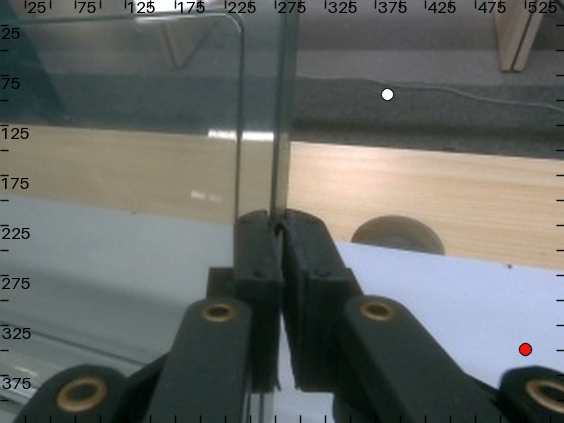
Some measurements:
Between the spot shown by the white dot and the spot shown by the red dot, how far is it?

135.4 centimeters

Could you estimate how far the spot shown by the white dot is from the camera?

143.1 centimeters

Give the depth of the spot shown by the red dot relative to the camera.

17.6 centimeters

